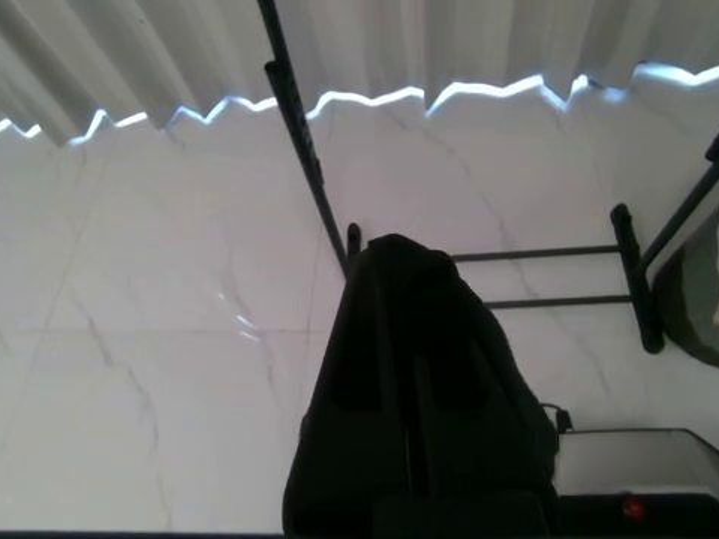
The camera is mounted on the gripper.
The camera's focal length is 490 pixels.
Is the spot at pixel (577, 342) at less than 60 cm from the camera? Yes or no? No
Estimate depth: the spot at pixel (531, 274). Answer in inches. 50.4 in
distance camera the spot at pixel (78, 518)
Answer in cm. 113.6 cm
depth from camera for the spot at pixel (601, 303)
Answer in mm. 1222 mm
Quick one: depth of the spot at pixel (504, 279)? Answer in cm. 128.7 cm
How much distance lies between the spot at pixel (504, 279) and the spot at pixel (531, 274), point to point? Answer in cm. 7.0 cm
